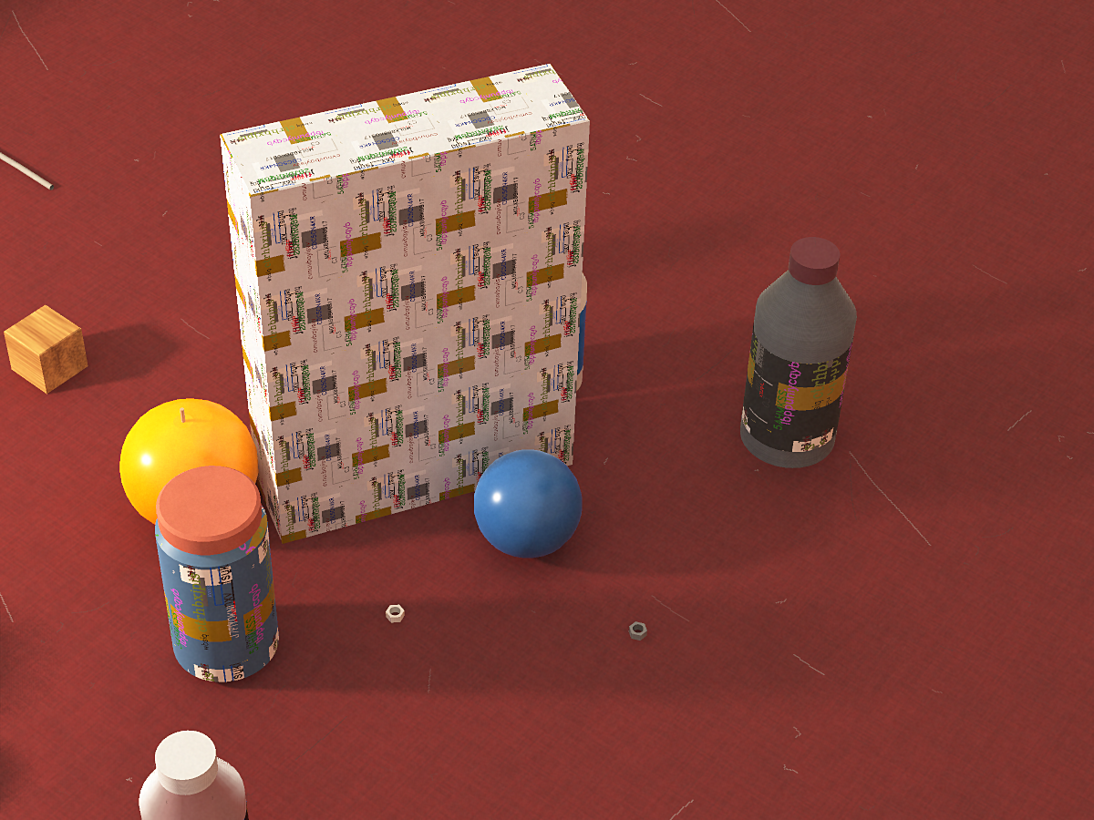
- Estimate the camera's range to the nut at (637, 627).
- That's 4.1 ft.
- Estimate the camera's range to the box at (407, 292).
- That's 3.9 ft.
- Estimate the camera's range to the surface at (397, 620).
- That's 4.1 ft.
